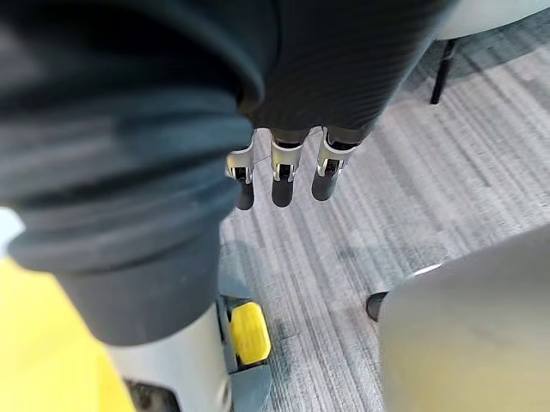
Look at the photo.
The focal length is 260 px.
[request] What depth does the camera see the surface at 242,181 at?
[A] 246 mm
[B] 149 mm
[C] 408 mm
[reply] B
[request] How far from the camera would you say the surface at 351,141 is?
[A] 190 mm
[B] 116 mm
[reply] B
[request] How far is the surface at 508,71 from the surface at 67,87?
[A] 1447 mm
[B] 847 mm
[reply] B
